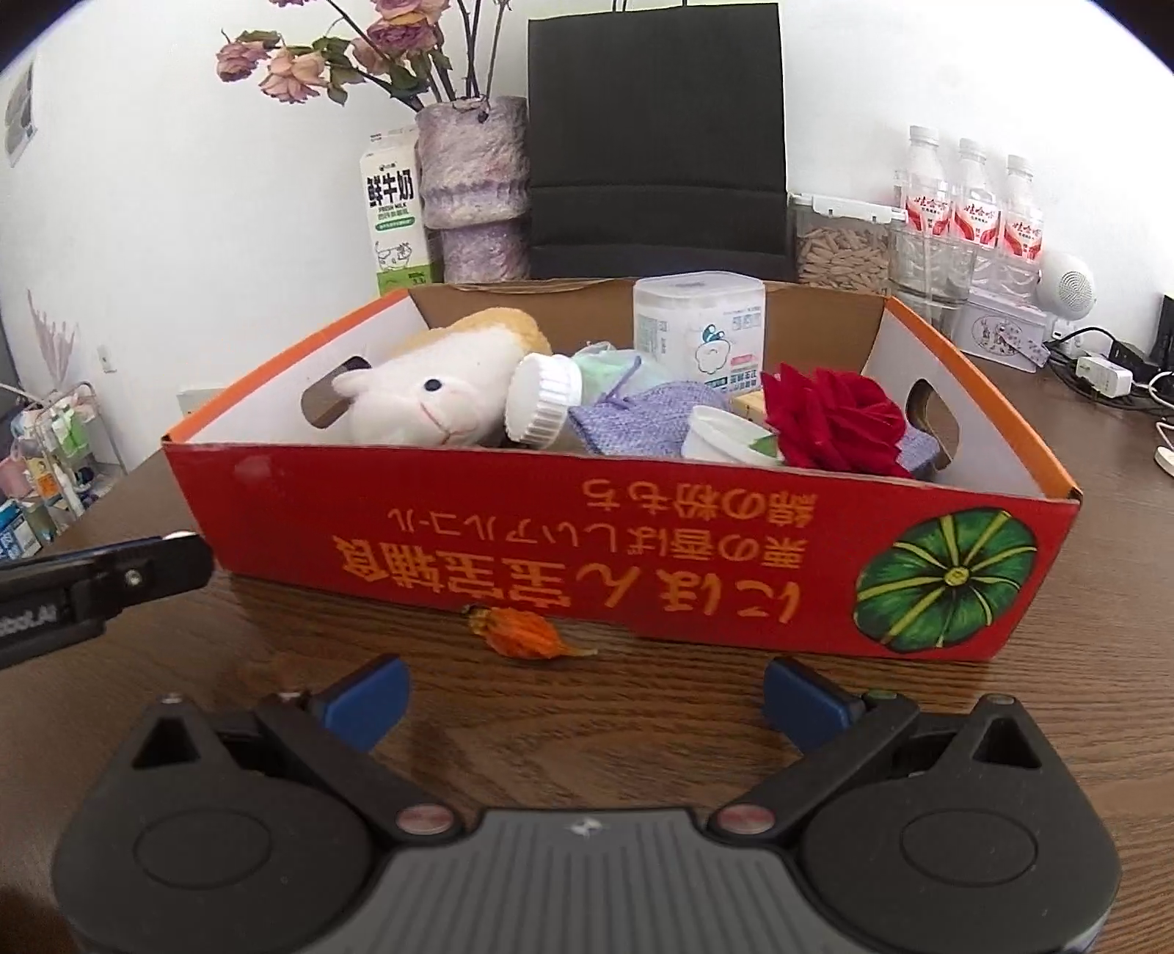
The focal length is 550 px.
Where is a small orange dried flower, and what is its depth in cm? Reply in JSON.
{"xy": [515, 634], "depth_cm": 16.7}
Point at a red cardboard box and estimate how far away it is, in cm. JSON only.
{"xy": [813, 561], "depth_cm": 13.8}
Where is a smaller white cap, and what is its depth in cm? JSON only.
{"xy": [548, 382], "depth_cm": 20.4}
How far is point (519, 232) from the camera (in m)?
0.537
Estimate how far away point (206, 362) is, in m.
0.894
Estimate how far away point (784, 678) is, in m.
0.118
